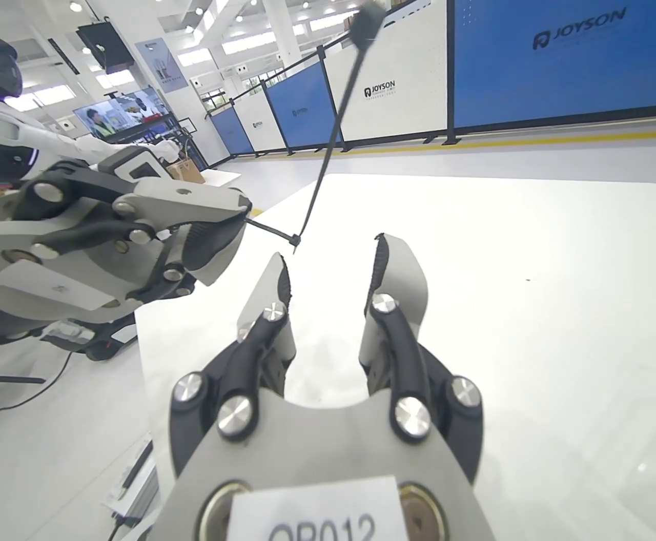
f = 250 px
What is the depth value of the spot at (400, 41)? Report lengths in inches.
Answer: Depth: 77.3 inches.
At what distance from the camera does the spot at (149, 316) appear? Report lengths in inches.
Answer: It's roughly 15.5 inches from the lens.
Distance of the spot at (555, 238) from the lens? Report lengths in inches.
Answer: 10.4 inches from the camera.
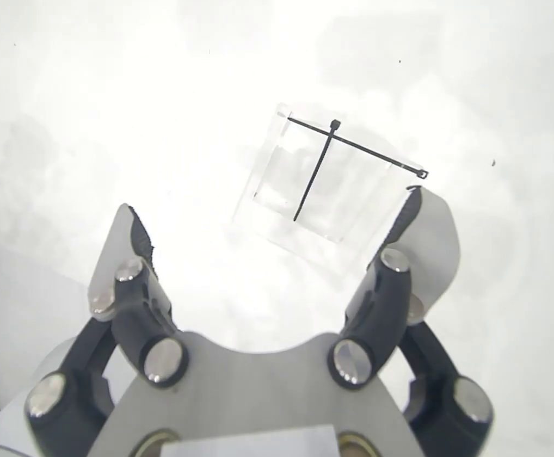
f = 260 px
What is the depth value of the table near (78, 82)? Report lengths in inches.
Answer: Depth: 7.8 inches.
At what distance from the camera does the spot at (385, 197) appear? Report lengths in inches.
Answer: It's roughly 7.5 inches from the lens.
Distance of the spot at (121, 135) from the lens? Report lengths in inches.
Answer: 8.4 inches from the camera.
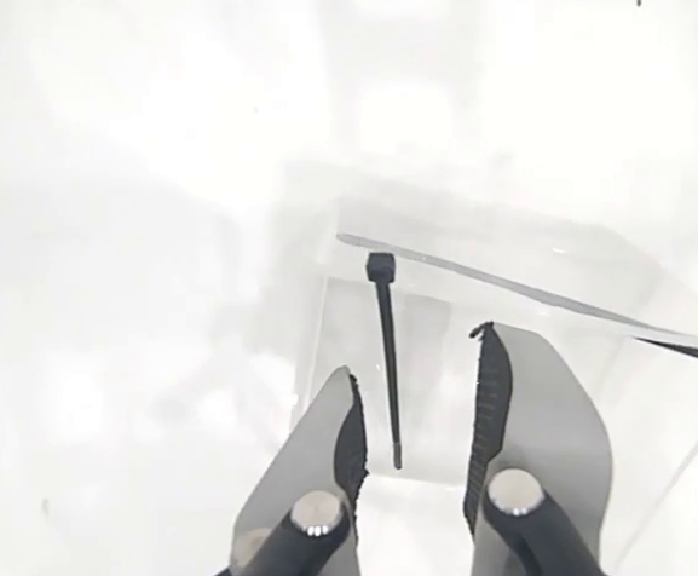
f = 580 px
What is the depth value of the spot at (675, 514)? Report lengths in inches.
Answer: Depth: 6.9 inches.
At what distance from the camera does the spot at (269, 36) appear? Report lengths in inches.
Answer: It's roughly 4.8 inches from the lens.
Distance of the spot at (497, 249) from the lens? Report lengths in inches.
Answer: 5.4 inches from the camera.
